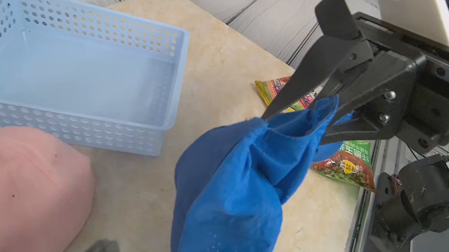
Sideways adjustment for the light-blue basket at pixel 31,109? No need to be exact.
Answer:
left by 254mm
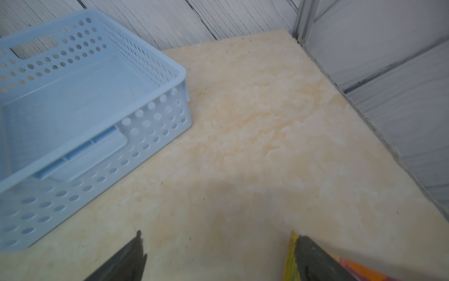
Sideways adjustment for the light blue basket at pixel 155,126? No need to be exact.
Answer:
left by 77mm
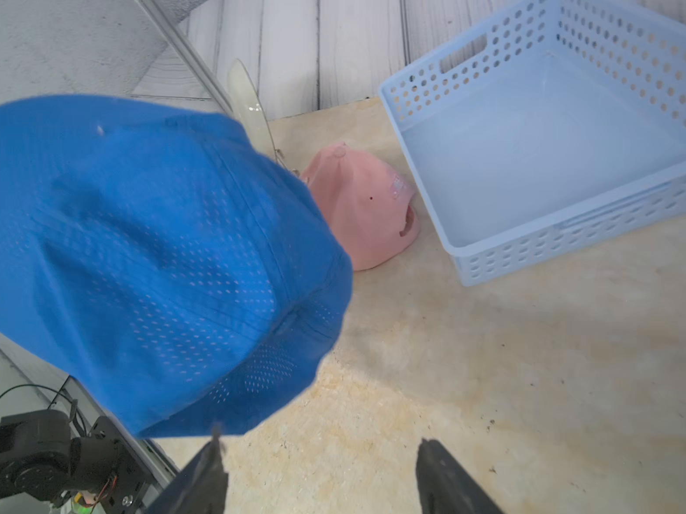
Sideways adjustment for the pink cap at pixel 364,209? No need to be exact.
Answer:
right by 46mm
